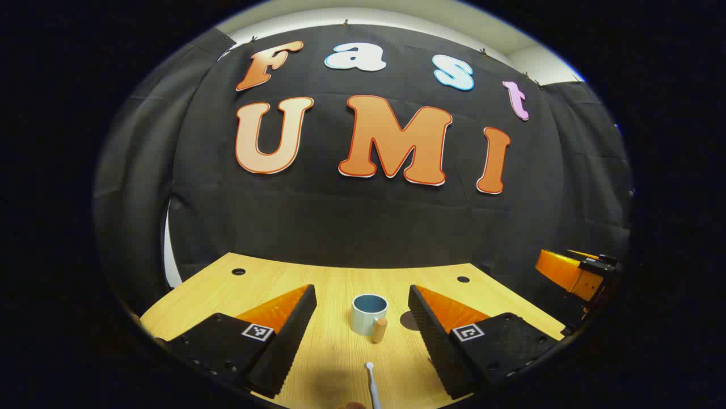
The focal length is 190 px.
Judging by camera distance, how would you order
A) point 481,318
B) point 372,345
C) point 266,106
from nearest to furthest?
point 481,318 < point 372,345 < point 266,106

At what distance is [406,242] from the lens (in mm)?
608

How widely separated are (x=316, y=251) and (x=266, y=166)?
1.226 ft

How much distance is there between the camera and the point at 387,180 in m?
0.571

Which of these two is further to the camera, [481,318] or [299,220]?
[299,220]

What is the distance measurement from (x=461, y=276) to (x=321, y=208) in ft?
1.865

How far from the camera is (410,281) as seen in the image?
0.557 metres

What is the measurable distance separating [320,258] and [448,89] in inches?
34.16

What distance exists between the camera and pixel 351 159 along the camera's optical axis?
0.544 m

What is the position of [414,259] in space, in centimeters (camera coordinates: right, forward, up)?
(18.9, 62.0, -21.3)

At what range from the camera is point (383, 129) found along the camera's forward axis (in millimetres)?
523

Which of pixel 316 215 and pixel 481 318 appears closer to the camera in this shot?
pixel 481 318

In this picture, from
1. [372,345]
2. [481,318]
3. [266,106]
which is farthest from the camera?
[266,106]

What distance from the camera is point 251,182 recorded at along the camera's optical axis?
55.0 centimetres

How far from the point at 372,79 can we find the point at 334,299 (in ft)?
2.659

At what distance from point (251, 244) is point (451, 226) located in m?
0.752

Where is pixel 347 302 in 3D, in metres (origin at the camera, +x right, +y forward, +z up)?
(-0.040, 0.438, -0.294)

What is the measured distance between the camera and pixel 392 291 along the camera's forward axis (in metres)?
0.500

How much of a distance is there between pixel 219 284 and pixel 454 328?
587 mm

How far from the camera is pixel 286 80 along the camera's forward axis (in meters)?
0.452

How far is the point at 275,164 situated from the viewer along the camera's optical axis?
52.2cm

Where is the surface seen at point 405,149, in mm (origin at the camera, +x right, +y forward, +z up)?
(137, 537, 211)

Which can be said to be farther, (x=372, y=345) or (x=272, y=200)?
(x=272, y=200)
